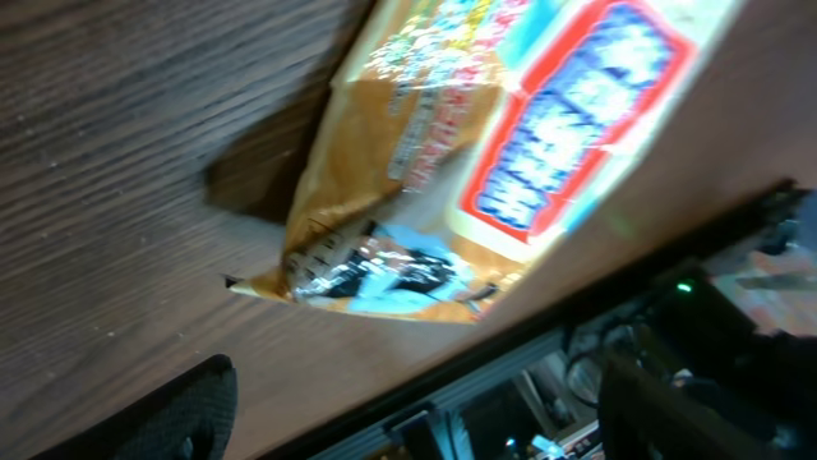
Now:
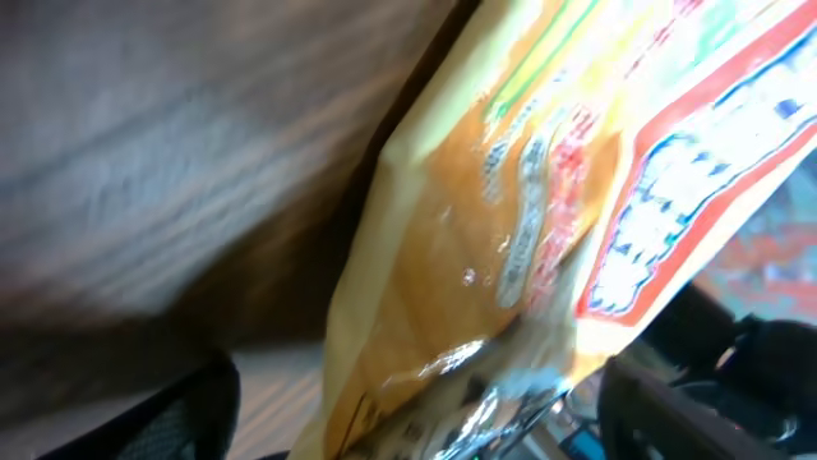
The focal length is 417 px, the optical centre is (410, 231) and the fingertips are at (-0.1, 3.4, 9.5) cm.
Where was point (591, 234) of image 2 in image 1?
[470, 147]
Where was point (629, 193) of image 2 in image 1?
[512, 131]
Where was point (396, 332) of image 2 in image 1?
[328, 181]
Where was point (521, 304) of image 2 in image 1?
[403, 180]
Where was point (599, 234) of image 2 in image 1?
[478, 151]
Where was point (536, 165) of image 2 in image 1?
[431, 99]
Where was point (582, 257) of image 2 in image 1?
[464, 165]
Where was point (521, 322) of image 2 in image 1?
[402, 191]
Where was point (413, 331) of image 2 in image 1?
[336, 182]
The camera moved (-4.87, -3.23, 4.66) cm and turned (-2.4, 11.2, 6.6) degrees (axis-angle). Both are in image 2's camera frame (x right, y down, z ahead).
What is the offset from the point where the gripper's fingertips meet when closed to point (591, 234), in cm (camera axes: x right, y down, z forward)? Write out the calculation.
Same point in image 1: (470, 147)
Lens distortion: small
Without the rotation = (470, 147) rotated by (2.4, -11.2, -6.6) degrees = (377, 128)
Parallax in x = 377 - 591 = -214 px
Pixels from centre = 377 - 410 = -33 px
Depth = (focal length * move right - pixels from centre * move ahead) / parallax = (417 * (-4.87) - (-33) * 4.66) / (-214) = (-2030.79 - (-153.78)) / (-214) = -1877.01 / (-214) = 8.8 cm
Right of the camera = (x - centre x) * depth / focal length = (591 - 410) * 8.8 / 417 = 3.8 cm
Down from the camera = (y - centre y) * depth / focal length = (234 - 231) * 8.8 / 417 = 0.1 cm
From the fingertips = (right, down, depth) - fingertips = (3.8, 0.1, 8.8) - (-0.1, 3.4, 9.5) = (3.9, -3.3, -0.7) cm
Between the fingers? no
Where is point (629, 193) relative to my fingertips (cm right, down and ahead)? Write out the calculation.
Same point in image 1: (512, 131)
Lens distortion: small
Without the rotation = (512, 131) rotated by (2.4, -11.2, -6.6) degrees = (416, 109)
Parallax in x = 416 - 629 = -213 px
Pixels from centre = 416 - 410 = 6 px
Depth = (focal length * move right - pixels from centre * move ahead) / parallax = (417 * (-4.87) - 6 * 4.66) / (-213) = (-2030.79 - 27.96) / (-213) = -2058.75 / (-213) = 9.7 cm
Right of the camera = (x - centre x) * depth / focal length = (629 - 410) * 9.7 / 417 = 5.1 cm
Down from the camera = (y - centre y) * depth / focal length = (193 - 231) * 9.7 / 417 = -0.9 cm
From the fingertips = (right, down, depth) - fingertips = (5.1, -0.9, 9.7) - (-0.1, 3.4, 9.5) = (5.2, -4.3, 0.2) cm
Between the fingers? no
